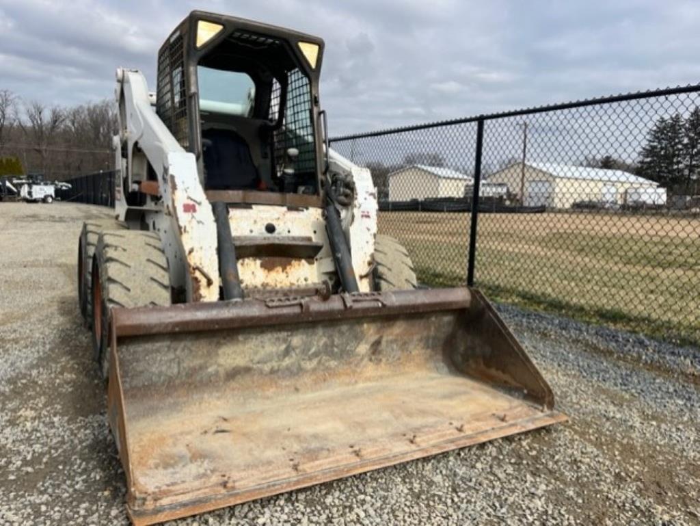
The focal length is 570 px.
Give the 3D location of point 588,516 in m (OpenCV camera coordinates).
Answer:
(1.11, 1.19, 2.68)

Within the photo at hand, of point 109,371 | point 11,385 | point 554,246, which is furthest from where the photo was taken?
point 554,246

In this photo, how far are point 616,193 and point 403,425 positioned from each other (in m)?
5.55

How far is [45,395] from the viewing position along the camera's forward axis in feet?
12.9

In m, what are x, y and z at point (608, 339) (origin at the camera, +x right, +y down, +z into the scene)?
(2.45, 0.72, 5.43)

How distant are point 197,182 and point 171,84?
1.44m

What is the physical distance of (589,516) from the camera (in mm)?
2682

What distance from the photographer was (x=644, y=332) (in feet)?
18.8

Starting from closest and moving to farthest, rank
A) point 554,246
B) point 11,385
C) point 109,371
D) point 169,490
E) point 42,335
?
point 169,490
point 109,371
point 11,385
point 42,335
point 554,246

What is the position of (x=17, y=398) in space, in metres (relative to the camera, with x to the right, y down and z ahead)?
(-2.25, 0.92, 3.88)

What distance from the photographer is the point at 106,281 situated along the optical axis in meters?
3.50

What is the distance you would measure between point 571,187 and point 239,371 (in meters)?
6.40

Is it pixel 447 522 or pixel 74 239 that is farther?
pixel 74 239

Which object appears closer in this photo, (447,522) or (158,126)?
(447,522)

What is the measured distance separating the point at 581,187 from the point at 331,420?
6158 mm

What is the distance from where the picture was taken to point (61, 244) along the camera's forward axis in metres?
13.6

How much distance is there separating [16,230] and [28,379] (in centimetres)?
1566

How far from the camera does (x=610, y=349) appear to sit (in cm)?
521

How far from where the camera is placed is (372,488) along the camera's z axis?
9.40 ft

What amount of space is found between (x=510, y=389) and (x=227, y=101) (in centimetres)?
345

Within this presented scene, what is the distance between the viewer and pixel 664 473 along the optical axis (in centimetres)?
309

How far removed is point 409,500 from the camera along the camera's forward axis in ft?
9.07

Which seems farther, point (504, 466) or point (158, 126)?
point (158, 126)
